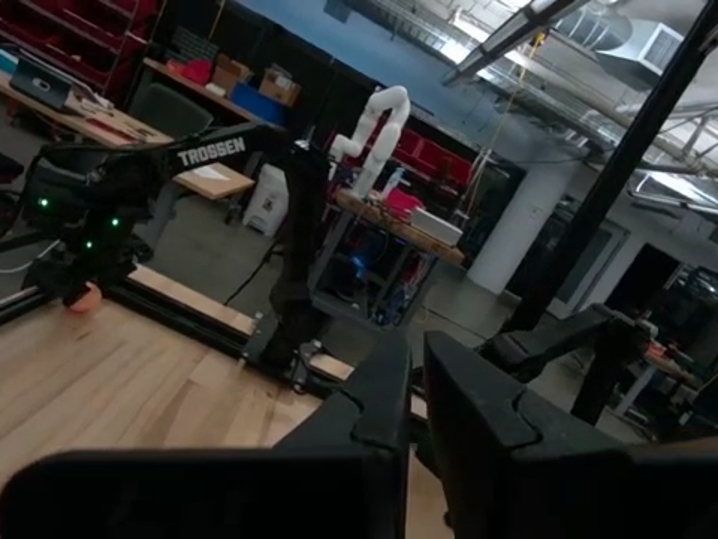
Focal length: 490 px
[request] The point at column 395, row 208 — depth (cm)? Number only.
[reply] 267
[request] Find the depth of the point at column 60, row 276. Answer in cm. Number only.
[reply] 67
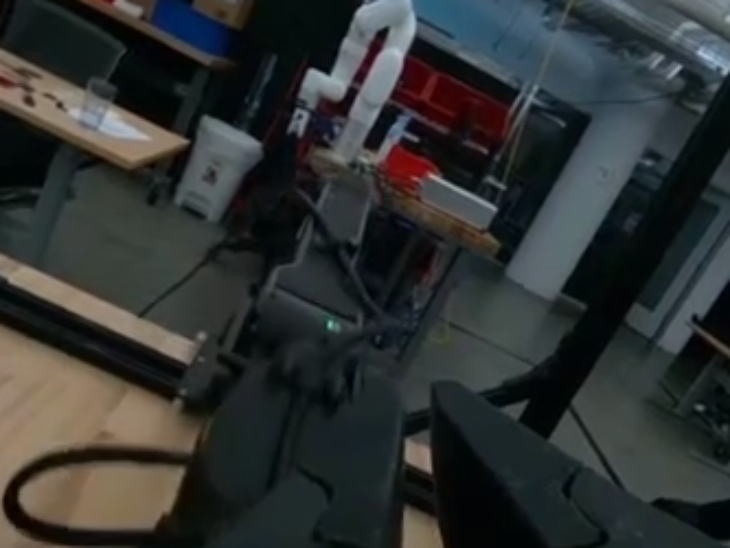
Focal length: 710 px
[request] The point at column 590, row 167 — depth (cm)? Number only.
[reply] 560
[request] Find the depth of the point at column 606, row 178. Answer in cm. Number only.
[reply] 560
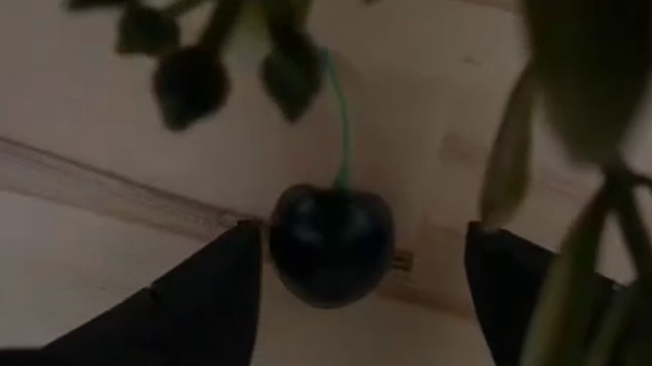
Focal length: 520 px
[request] The point at column 41, row 342 — depth (cm)? Number only.
[reply] 13
[request] Find the depth of the point at column 167, row 199. Answer in cm. Number only.
[reply] 12
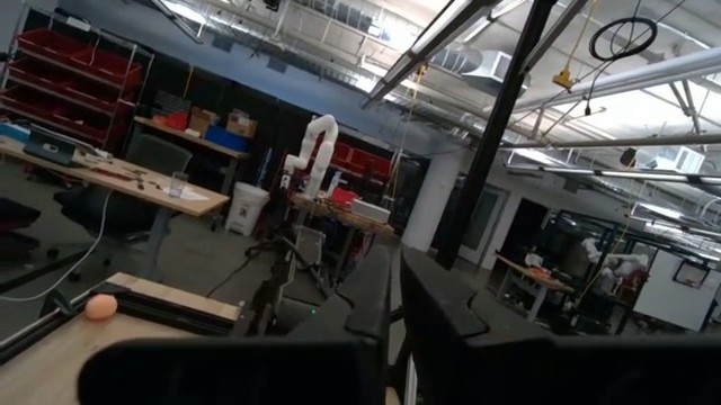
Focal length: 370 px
[request] The point at column 236, row 244 — depth (cm)? Number only.
[reply] 415
[request] Find the depth of the point at column 551, row 281. Answer in cm. Number only.
[reply] 452
